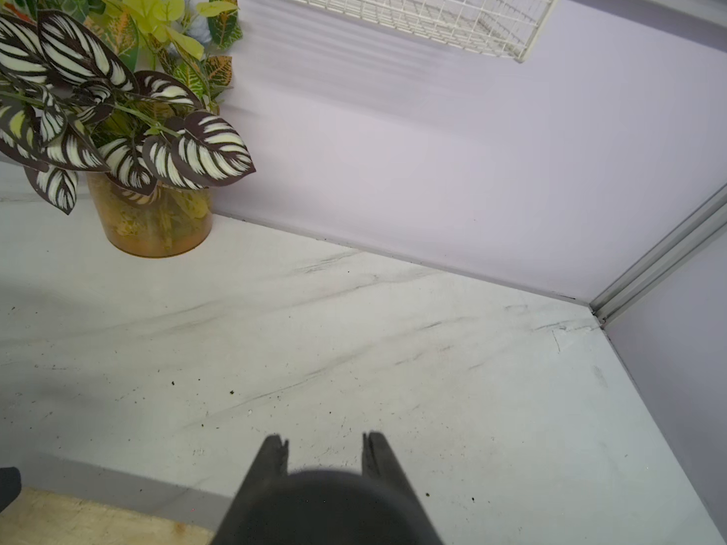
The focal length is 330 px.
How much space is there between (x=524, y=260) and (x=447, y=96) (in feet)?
1.04

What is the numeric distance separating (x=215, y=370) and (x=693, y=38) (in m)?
0.62

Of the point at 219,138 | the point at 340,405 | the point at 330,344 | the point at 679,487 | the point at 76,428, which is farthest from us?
the point at 679,487

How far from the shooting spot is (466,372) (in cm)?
46.7

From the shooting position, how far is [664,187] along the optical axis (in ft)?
1.75

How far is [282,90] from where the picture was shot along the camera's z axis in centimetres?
42.6

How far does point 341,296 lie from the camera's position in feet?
1.58

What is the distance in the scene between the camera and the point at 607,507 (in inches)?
16.15

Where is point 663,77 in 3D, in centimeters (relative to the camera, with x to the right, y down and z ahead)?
(34.7, -21.4, 43.2)

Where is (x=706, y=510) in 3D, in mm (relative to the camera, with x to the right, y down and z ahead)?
(396, 258, 454)

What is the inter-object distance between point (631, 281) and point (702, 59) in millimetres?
329

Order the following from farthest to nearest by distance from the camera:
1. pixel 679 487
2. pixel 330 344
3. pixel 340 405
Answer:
pixel 679 487 > pixel 330 344 > pixel 340 405

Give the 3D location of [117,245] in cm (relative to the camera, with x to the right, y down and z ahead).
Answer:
(-32.4, -3.4, 40.1)

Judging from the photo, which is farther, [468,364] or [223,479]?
[468,364]

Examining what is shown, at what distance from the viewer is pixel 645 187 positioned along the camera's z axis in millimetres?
533

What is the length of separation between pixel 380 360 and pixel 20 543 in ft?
1.13

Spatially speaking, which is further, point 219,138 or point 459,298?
point 459,298

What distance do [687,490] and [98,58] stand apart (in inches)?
29.00

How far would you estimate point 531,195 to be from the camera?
21.17 inches

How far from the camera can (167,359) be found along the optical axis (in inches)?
13.42

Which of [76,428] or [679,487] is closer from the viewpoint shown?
[76,428]

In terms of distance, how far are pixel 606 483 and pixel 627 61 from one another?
0.45m

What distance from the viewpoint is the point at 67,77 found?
22.2 centimetres
